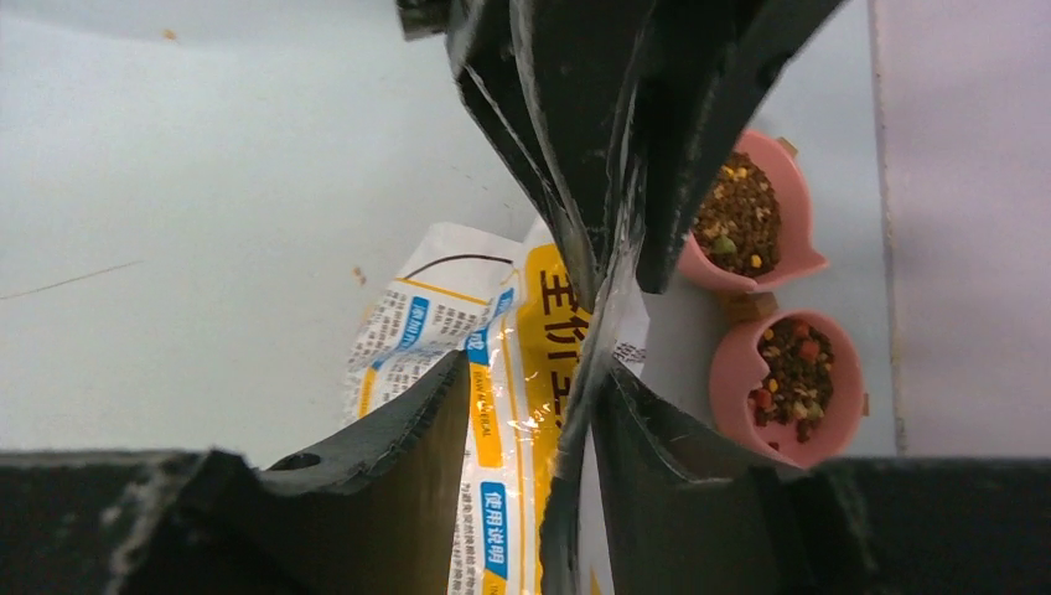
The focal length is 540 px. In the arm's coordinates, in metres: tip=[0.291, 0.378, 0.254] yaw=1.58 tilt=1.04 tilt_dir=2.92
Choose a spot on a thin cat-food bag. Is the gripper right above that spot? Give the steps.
Thin cat-food bag: pixel (446, 285)
Going straight down, the gripper lands at: (500, 360)
Gap right in the picture ≈ -0.007 m
Gap up in the picture ≈ 0.030 m
Picture right, in the arm's axes = (cos(yaw), sin(yaw)) = (cos(1.58), sin(1.58)) = (-0.009, 1.000)
Picture up, in the arm's axes = (-sin(yaw), cos(yaw)) = (-1.000, -0.009)
Move = gap right × picture right + gap up × picture up = -0.007 × (-0.009, 1.000) + 0.030 × (-1.000, -0.009) = (-0.030, -0.007) m
Target = tip + move = (0.291, 0.378) + (-0.030, -0.007) = (0.261, 0.371) m
Distance to move = √((-0.030)² + (-0.007)²) = 0.031 m
Lined up (within 0.02 m)? 0.031 ≥ 0.02, so no
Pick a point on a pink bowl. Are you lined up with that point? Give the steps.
Pink bowl: pixel (739, 366)
Going straight down, the gripper lands at: (500, 360)
Gap right in the picture ≈ 0.243 m
Gap up in the picture ≈ -0.006 m
Picture right, in the arm's axes = (cos(yaw), sin(yaw)) = (cos(1.58), sin(1.58)) = (-0.009, 1.000)
Picture up, in the arm's axes = (-sin(yaw), cos(yaw)) = (-1.000, -0.009)
Move = gap right × picture right + gap up × picture up = 0.243 × (-0.009, 1.000) + (-0.006) × (-1.000, -0.009) = (0.004, 0.243) m
Target = tip + move = (0.291, 0.378) + (0.004, 0.243) = (0.295, 0.621) m
Distance to move = √(0.004² + 0.243²) = 0.243 m
Lined up (within 0.02 m)? 0.243 ≥ 0.02, so no
